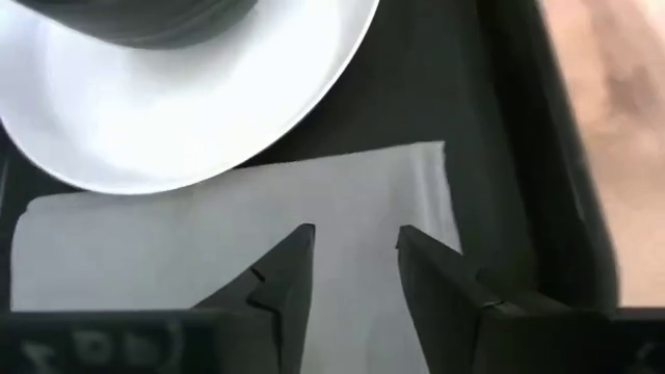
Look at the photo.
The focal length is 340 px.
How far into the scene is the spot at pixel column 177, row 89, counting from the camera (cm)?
Approx. 20.7cm.
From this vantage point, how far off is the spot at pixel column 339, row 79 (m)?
Approx. 0.191m.
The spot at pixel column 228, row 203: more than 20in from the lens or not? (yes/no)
No.
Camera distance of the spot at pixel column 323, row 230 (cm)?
Approx. 17.5cm.
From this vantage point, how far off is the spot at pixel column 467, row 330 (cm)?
Approx. 6.7cm.
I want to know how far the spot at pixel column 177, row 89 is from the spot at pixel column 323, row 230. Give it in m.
Approx. 0.126m.
